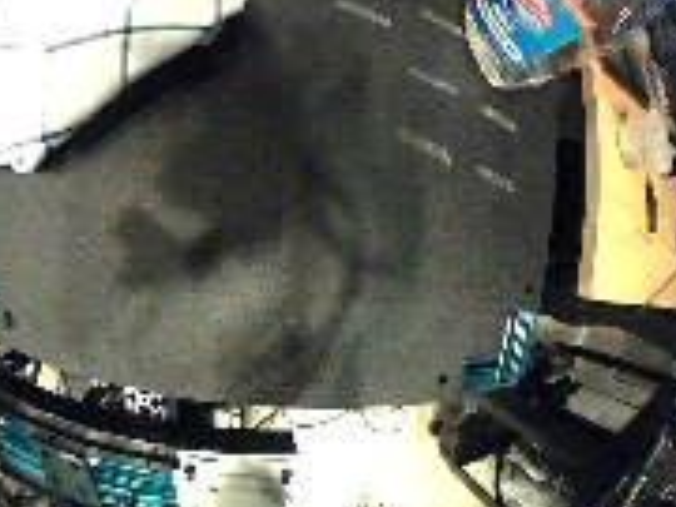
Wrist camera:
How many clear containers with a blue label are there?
Just one.
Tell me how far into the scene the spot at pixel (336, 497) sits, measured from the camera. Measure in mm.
about 1077 millimetres
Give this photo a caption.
A mostly bare dark surface with assorted objects crowded around its edges.
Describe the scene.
A dark grey surface with smudgy shadows fills the middle of a blurry, distorted view. A white item with dark grid lines is at the top left, and a clear container and a tan surface are on the right. Black equipment and teal-and-white patterned pieces sit along the bottom.
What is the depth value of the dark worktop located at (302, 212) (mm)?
about 189 millimetres
